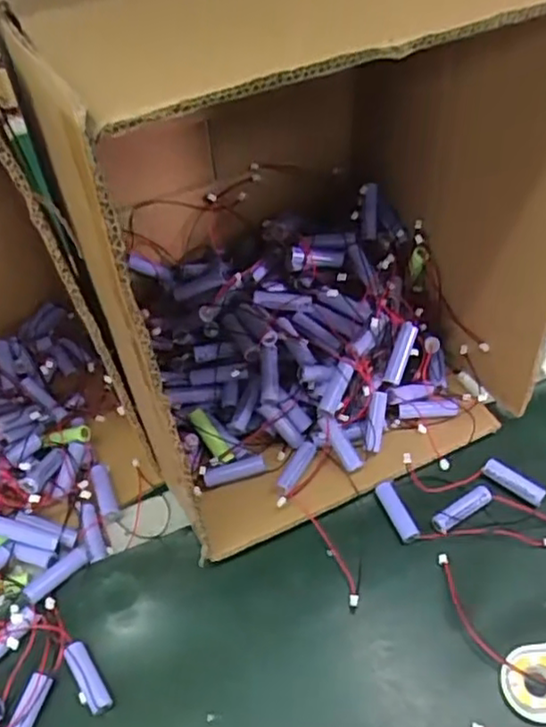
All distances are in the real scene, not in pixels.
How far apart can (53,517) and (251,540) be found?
0.570ft

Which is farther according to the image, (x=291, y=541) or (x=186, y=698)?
(x=291, y=541)

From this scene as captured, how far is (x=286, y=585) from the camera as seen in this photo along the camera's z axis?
50.1cm

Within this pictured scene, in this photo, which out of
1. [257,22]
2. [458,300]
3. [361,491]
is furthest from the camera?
[458,300]

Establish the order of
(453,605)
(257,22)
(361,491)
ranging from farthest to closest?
1. (361,491)
2. (453,605)
3. (257,22)

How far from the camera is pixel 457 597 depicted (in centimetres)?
48.3

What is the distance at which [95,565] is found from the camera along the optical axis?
20.20 inches

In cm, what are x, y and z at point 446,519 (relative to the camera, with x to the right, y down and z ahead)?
(13.5, 12.1, 51.5)

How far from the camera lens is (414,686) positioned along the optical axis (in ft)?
1.450

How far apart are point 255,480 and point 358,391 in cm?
11.3

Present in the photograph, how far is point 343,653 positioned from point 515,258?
308mm

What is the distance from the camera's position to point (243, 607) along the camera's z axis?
0.490 meters

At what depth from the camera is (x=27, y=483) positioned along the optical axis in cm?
53.3

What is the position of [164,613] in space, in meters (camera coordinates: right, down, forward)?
(-0.080, 0.184, 0.490)

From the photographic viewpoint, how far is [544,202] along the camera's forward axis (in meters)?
0.450

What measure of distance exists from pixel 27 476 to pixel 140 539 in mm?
101

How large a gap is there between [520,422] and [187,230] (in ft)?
1.151

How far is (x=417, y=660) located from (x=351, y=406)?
20.9 cm

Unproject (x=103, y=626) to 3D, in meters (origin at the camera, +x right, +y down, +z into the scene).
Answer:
(-0.123, 0.193, 0.486)

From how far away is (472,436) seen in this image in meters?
0.559

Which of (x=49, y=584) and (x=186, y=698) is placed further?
(x=49, y=584)

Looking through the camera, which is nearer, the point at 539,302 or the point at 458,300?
the point at 539,302

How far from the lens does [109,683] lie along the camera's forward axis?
46.0 cm
